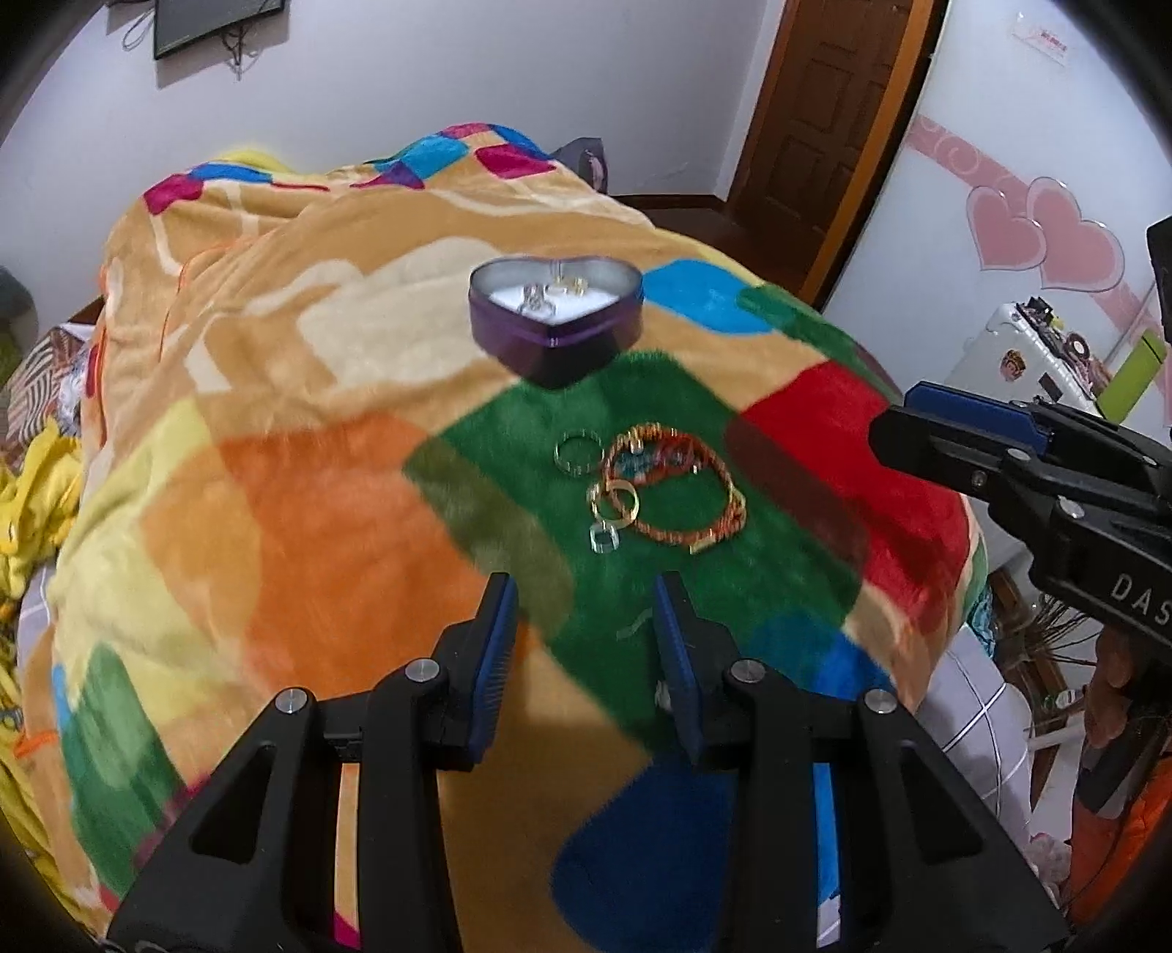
How far from the camera would you say the colourful patchwork blanket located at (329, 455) is in cm? No need to be exact. Write numbers in words. eighteen centimetres
How far from the camera would you say the purple heart-shaped tin is in cm? No need to be exact. Write numbers in words. twenty centimetres
How far from the camera would you say the wooden door is in cm? No need to be exact. Write numbers in words. one hundred twenty-two centimetres
Judging by the image, how wide do you think the purple heart-shaped tin is in cm? No need to be exact. Write numbers in words. nine centimetres
